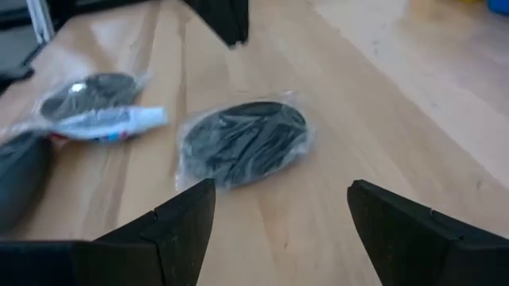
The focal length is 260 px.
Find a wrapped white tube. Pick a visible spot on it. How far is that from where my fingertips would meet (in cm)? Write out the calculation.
Where the fingertips would meet: at (281, 189), depth ≈ 10.9 cm
Wrapped white tube: at (111, 123), depth ≈ 21.1 cm
Forward = object depth - fingertip depth = 21.1 - 10.9 = 10.2 cm
Right of the fingertips ≈ -12.8 cm
Down from the fingertips ≈ -3.6 cm
Total distance = √(forward² + right² + down²) = √(10.2² + (-12.8)² + (-3.6)²) = 16.8 cm
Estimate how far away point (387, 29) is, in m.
0.292
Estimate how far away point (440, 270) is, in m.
0.061
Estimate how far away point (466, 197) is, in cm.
14.7
